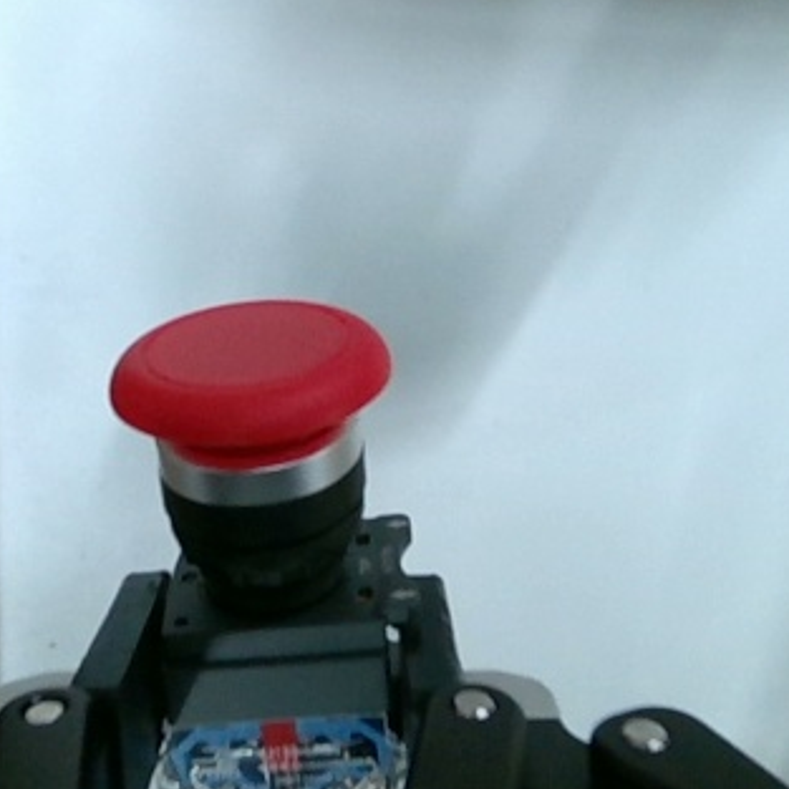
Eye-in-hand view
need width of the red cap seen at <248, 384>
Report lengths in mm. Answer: I'd put it at 38 millimetres.
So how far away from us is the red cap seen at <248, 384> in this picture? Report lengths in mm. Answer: Estimated at 130 millimetres.
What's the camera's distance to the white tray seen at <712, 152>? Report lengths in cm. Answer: The depth is 20.7 centimetres.
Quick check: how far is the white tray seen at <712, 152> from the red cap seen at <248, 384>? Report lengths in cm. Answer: I get 12.6 centimetres.
